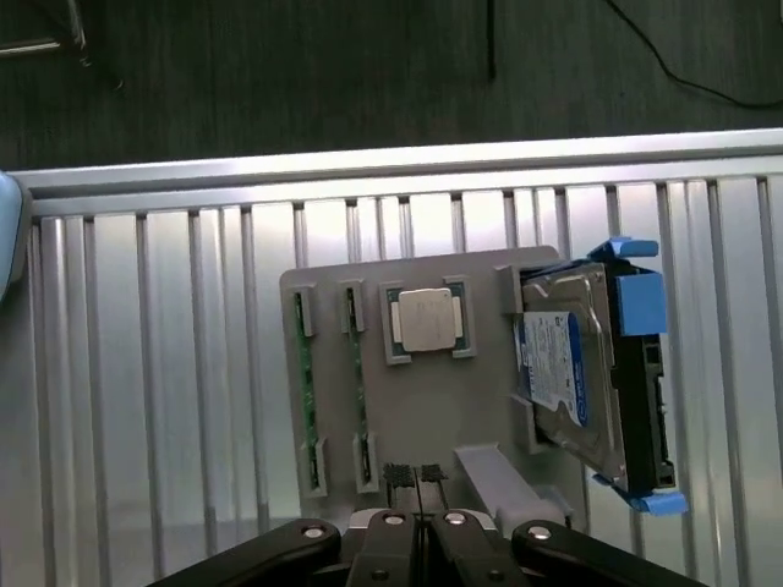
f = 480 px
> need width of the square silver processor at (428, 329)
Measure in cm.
3.9cm
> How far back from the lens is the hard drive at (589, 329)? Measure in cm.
22.6cm
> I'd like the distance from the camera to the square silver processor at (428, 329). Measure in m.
0.341m
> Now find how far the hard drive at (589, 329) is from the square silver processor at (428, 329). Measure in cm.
13.3cm
